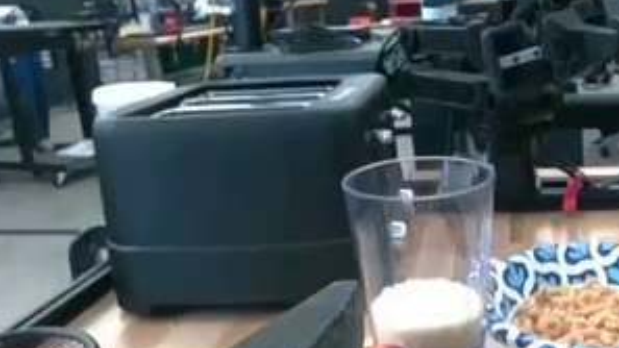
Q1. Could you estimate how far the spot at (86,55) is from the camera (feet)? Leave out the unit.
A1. 15.2

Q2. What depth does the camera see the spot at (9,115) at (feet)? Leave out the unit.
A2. 15.9

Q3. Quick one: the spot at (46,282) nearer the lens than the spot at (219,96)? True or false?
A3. False

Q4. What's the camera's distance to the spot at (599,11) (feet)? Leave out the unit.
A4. 1.8

